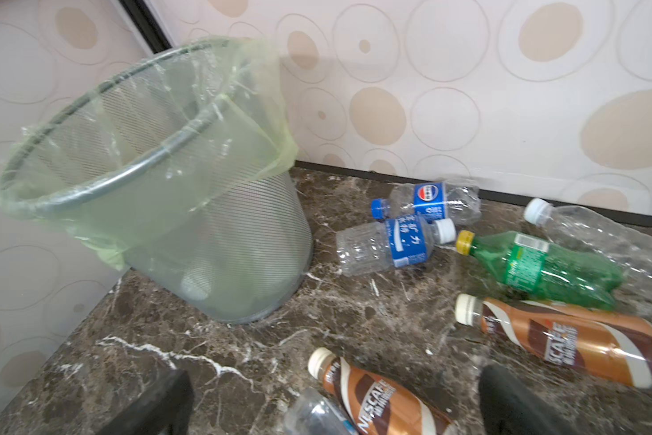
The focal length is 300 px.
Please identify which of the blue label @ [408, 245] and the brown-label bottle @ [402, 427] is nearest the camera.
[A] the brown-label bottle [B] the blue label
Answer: [A] the brown-label bottle
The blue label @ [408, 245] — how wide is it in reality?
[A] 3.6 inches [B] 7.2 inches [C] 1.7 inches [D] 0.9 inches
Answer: [C] 1.7 inches
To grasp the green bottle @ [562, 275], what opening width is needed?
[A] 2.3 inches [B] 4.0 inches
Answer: [A] 2.3 inches
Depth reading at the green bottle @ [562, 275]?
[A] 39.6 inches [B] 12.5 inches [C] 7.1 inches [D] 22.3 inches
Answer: [B] 12.5 inches
